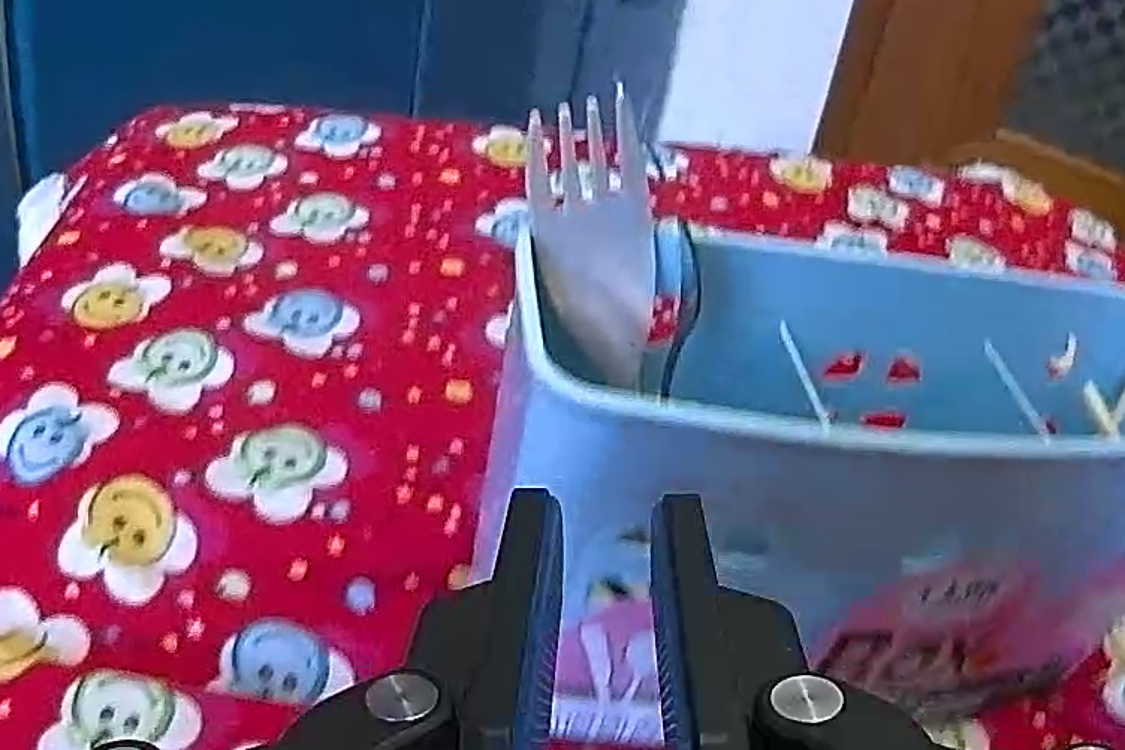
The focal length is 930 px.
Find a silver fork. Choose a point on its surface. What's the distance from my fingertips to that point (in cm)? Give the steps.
Where the fingertips would meet: pixel (612, 521), depth ≈ 13.1 cm
Silver fork: pixel (588, 210), depth ≈ 18.8 cm
Forward = object depth - fingertip depth = 18.8 - 13.1 = 5.7 cm
Right of the fingertips ≈ -0.5 cm
Down from the fingertips ≈ -4.9 cm
Distance = √(forward² + right² + down²) = √(5.7² + (-0.5)² + (-4.9)²) = 7.5 cm
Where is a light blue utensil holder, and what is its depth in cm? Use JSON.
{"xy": [953, 554], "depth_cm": 17.7}
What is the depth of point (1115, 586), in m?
0.208
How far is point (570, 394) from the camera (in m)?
0.151
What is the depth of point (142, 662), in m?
0.204
